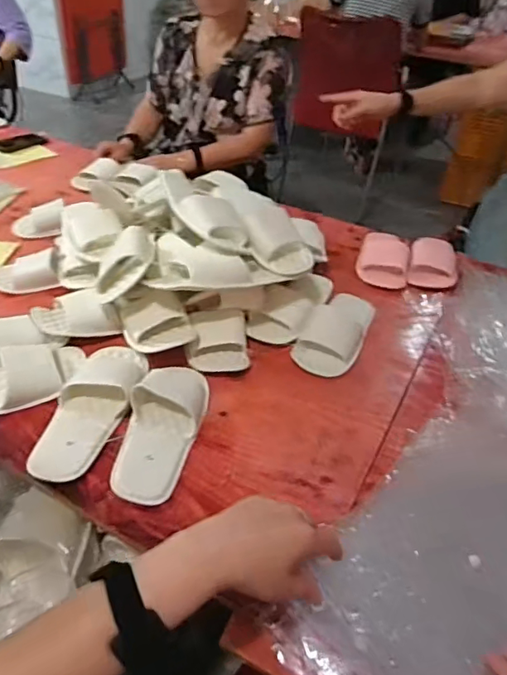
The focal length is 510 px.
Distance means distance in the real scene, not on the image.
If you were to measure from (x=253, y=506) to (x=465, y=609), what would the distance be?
0.28 m

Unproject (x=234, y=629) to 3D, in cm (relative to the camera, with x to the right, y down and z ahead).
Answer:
(-1.9, 29.6, 53.7)

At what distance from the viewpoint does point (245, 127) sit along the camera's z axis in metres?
1.53

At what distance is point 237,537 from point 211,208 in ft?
1.92

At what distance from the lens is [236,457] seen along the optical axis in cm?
69.7

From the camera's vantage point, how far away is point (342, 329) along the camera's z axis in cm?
88.9

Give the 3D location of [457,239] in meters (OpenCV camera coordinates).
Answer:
(0.639, -0.308, 1.593)

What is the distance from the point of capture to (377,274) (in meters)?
1.09

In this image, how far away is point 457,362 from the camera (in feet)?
2.80

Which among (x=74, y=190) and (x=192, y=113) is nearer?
(x=74, y=190)

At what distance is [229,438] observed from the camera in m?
0.72

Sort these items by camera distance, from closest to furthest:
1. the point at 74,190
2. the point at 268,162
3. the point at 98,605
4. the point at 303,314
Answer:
the point at 98,605 < the point at 303,314 < the point at 74,190 < the point at 268,162

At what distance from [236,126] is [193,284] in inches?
38.49

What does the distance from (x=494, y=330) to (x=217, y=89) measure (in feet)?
3.84

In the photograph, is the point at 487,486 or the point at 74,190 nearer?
the point at 487,486

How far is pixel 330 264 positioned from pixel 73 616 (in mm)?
871

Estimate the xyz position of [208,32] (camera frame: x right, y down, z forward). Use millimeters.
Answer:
(-138, -931, 1526)

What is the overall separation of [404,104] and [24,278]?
101.7 cm

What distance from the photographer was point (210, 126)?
1.58 meters

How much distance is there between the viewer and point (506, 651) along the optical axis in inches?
20.24

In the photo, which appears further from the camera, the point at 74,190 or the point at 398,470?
the point at 74,190

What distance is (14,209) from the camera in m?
1.27

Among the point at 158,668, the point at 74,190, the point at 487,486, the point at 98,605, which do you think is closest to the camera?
the point at 98,605
